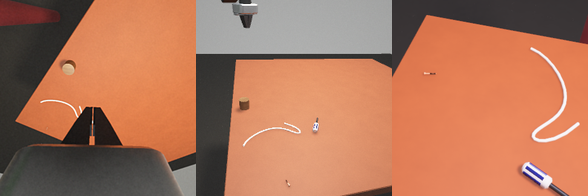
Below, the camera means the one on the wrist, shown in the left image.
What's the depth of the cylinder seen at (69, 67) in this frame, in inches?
14.4 inches
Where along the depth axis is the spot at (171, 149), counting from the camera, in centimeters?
80.9 centimeters
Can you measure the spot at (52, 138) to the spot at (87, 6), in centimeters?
230.3 centimeters
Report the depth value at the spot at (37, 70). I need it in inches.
54.1 inches
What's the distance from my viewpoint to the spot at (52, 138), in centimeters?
226.4 centimeters
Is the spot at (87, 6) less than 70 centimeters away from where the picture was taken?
No
